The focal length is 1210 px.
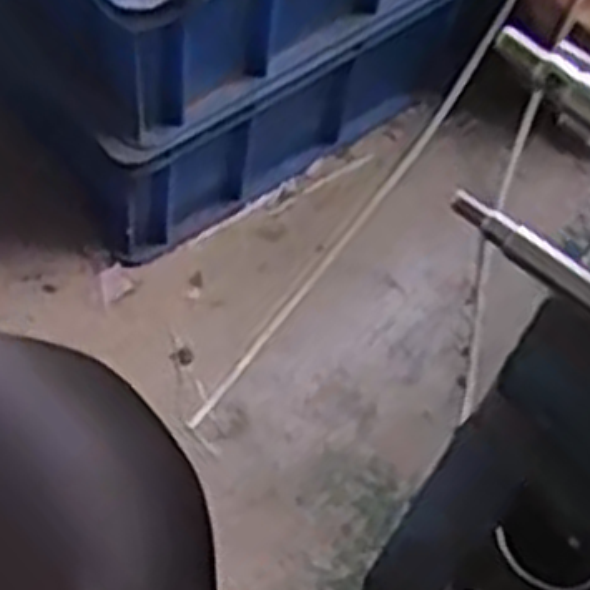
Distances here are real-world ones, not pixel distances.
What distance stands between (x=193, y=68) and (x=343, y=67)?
0.154 meters

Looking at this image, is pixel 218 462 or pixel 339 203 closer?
pixel 218 462

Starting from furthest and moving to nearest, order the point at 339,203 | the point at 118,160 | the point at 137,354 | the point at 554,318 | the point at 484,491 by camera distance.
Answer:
the point at 339,203
the point at 137,354
the point at 118,160
the point at 484,491
the point at 554,318

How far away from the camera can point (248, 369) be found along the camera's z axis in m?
0.885

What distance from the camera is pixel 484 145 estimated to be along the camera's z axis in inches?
38.00

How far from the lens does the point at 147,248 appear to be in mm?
913

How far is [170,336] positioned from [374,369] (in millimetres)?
152

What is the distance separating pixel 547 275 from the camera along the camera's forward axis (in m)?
0.378

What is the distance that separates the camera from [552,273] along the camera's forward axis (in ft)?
1.235

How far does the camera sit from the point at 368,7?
2.784 feet

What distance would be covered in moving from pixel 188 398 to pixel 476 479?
1.146 ft

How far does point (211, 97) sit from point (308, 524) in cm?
29.7

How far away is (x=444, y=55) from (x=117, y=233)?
28.8 centimetres

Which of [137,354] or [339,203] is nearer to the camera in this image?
[137,354]

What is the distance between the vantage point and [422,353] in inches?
35.64

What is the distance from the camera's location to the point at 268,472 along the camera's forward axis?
84.8 cm

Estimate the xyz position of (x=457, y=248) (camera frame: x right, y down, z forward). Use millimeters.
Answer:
(124, -35, 938)

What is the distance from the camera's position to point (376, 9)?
0.853m

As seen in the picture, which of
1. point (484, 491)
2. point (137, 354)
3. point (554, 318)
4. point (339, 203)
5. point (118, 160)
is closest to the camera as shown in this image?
point (554, 318)

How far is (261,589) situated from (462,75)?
0.429m

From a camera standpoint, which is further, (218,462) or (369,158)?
(369,158)

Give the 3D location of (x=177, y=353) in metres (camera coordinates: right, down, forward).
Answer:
(-0.086, 0.042, 0.879)

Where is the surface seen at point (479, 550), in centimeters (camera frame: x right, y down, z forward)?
(11.8, 16.4, 78.4)
